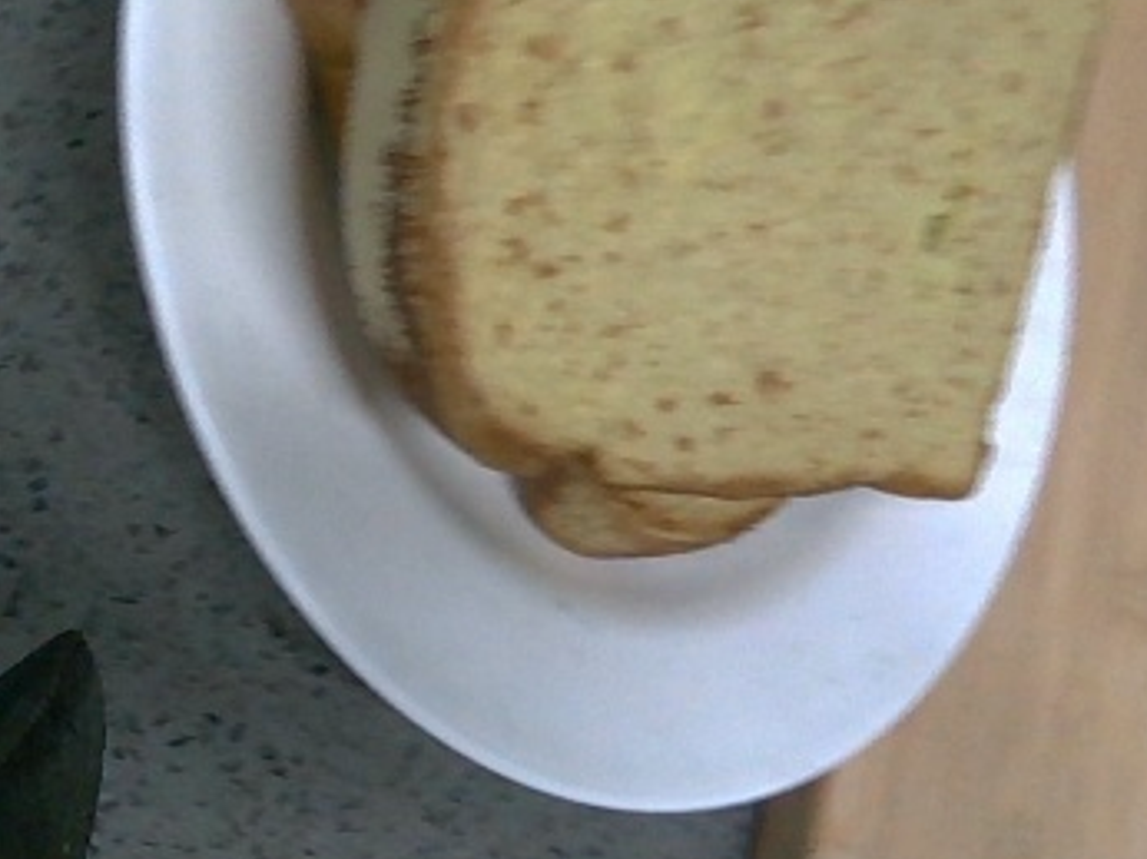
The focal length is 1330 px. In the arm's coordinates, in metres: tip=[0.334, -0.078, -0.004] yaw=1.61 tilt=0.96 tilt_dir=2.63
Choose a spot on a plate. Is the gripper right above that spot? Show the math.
Plate: pixel (714, 678)
Where the gripper would land: (120, 746)
Error right in the image ≈ 0.088 m
Error up in the image ≈ 0.014 m
Image right, in the arm's axes = (cos(yaw), sin(yaw)) = (cos(1.61), sin(1.61)) = (-0.039, 0.999)
Image up, in the arm's axes = (-sin(yaw), cos(yaw)) = (-0.999, -0.039)
Move = error right * image right + error up * image up = 0.088 * (-0.039, 0.999) + 0.014 * (-0.999, -0.039) = (-0.017, 0.087) m
New position = tip + move = (0.334, -0.078) + (-0.017, 0.087) = (0.317, 0.009) m
Distance to move = sqrt((-0.017)^2 + 0.087^2) = 0.089 m
Lined up (within 0.02 m)? 0.089 >= 0.02, so no
